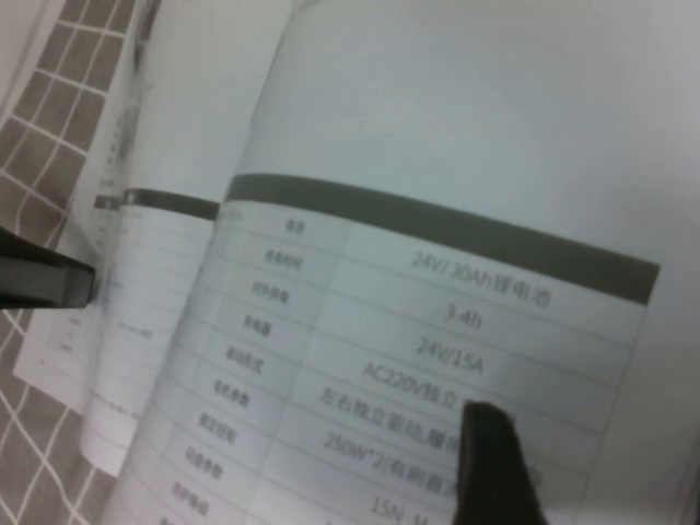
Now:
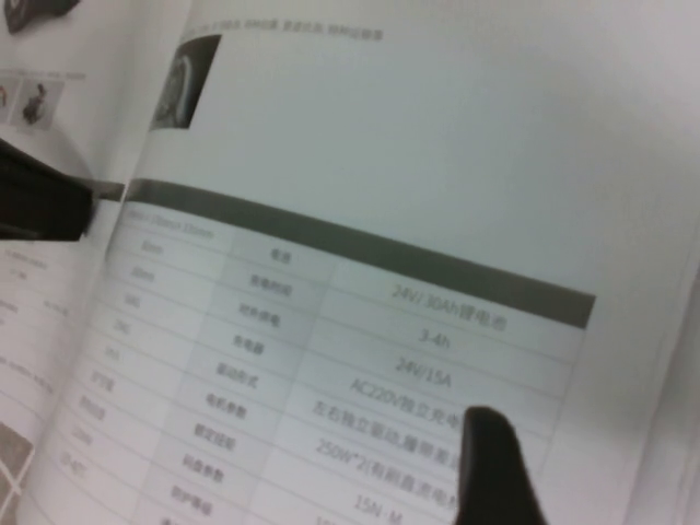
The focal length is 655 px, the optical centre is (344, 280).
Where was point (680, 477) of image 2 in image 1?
out of view
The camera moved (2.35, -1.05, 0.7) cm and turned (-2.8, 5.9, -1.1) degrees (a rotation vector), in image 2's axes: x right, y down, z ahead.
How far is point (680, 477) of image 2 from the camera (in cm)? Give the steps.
In image 1: out of view, so can't triangulate
Depth ≈ 14.1 cm
